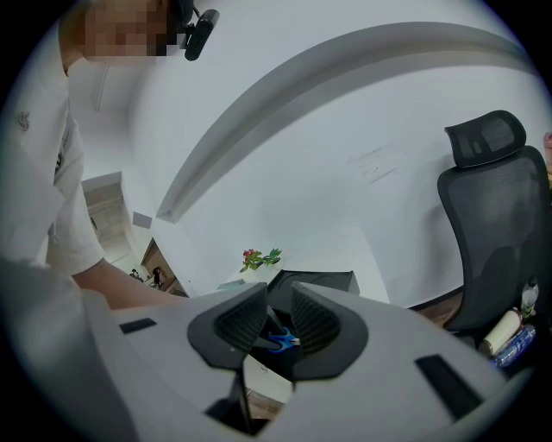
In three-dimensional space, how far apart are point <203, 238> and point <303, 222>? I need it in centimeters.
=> 80.9
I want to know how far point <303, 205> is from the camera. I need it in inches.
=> 22.8
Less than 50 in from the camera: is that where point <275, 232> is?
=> yes
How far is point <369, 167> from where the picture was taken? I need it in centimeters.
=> 42.8
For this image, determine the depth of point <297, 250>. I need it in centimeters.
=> 66.3
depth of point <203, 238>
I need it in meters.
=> 0.964
